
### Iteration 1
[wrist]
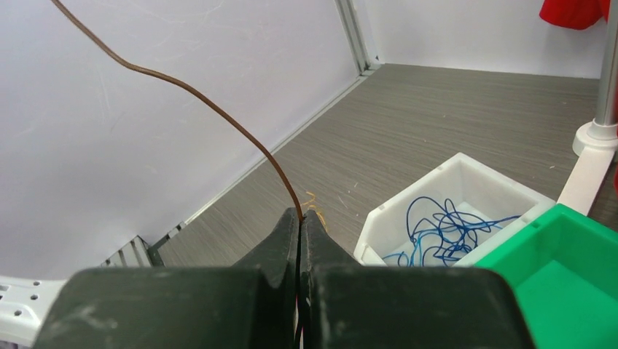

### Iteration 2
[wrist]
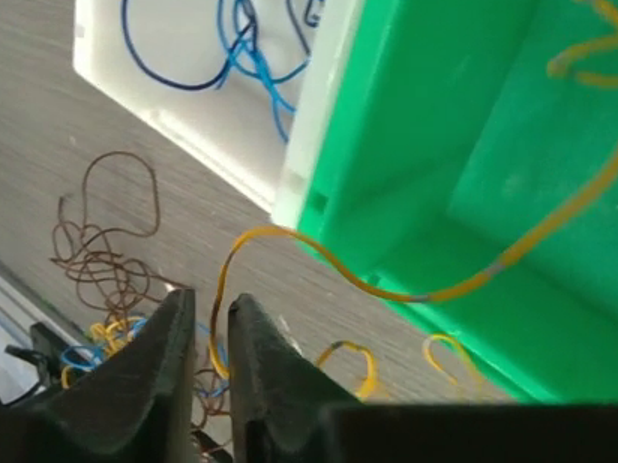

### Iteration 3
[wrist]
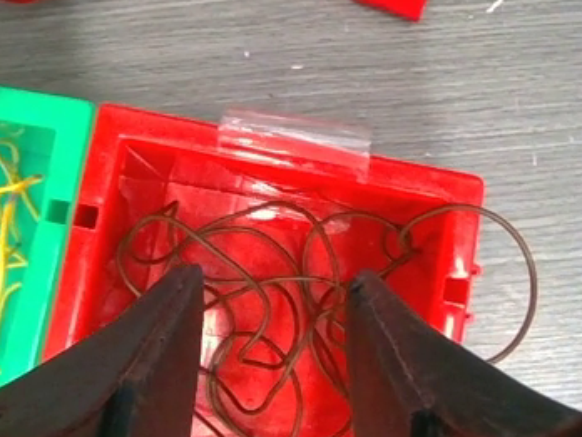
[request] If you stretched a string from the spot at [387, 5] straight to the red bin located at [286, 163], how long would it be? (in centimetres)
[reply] approximately 11.3 cm
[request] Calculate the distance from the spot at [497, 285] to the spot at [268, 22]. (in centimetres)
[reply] approximately 14.3 cm
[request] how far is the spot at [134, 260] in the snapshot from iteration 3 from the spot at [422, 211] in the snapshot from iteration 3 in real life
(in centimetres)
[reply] approximately 10.4 cm
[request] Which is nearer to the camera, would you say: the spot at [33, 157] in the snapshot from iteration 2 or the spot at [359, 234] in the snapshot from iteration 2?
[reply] the spot at [359, 234] in the snapshot from iteration 2
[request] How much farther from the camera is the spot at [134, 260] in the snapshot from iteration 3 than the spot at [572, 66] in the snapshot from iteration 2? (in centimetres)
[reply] 5.9 cm
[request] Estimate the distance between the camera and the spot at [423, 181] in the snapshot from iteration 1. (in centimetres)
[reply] approximately 38.0 cm
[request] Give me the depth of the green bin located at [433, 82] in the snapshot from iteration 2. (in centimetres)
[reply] approximately 17.7 cm
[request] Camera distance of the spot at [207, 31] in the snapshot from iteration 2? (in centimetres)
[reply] approximately 29.0 cm
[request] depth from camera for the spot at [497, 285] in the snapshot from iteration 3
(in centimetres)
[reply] approximately 28.9 cm
